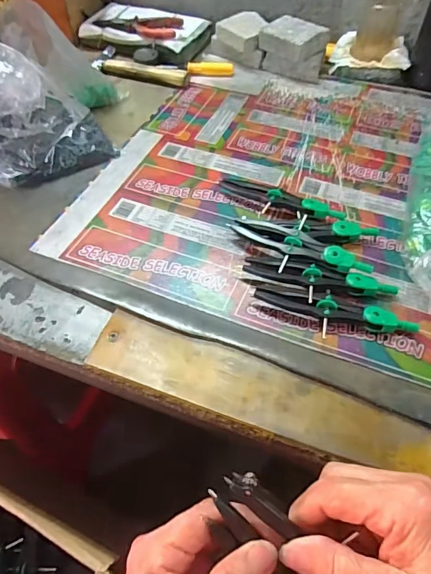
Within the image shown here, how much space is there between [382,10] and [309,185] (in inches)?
13.16

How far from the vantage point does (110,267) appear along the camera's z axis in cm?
40.2

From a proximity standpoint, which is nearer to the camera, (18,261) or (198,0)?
(18,261)

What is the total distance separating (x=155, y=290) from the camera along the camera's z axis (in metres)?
0.384

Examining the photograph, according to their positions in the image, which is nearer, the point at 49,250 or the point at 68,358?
the point at 68,358

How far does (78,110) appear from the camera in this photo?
1.686 ft

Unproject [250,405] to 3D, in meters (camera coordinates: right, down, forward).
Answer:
(0.027, 0.090, 0.316)

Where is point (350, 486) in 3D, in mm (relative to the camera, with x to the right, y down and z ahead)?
(68, 101, 209)

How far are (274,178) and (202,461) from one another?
2.179 ft

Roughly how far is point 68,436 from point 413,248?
65.8 cm

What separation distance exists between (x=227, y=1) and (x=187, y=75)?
7.45 inches

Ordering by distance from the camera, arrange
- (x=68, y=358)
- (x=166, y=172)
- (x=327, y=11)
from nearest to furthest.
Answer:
(x=68, y=358) → (x=166, y=172) → (x=327, y=11)

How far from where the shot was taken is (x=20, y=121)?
0.459 m

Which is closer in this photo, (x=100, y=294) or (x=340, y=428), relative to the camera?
(x=340, y=428)

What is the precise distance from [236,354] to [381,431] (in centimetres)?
12.2

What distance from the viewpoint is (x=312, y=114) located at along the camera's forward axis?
574 mm

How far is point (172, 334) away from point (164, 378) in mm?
40

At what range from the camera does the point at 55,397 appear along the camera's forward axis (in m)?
0.721

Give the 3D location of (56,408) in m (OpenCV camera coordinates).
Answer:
(-0.278, 0.212, 0.727)

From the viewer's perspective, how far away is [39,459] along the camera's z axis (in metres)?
0.701

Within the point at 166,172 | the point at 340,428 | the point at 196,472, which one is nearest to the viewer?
the point at 340,428

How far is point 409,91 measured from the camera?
611mm

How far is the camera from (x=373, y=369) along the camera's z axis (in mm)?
331
